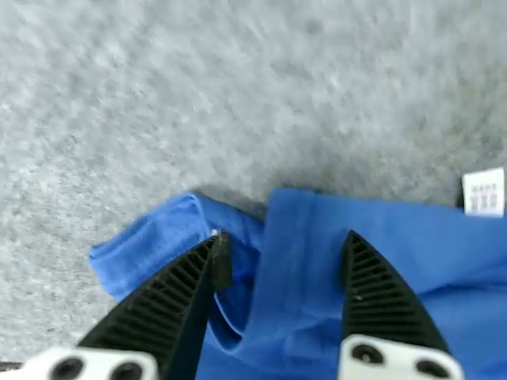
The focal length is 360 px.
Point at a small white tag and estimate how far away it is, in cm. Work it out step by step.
Location: (483, 191)
Edges: (483, 171), (484, 216)
Apparent size = √((484 - 483)² + (216 - 171)²) = 45 px
True size ≈ 1.7 cm
Depth = focal length × true size / apparent size = 360 × 1.7 / 45 = 13.6 cm
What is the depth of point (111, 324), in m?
0.086
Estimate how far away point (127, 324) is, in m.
0.086
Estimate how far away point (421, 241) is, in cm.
13.2
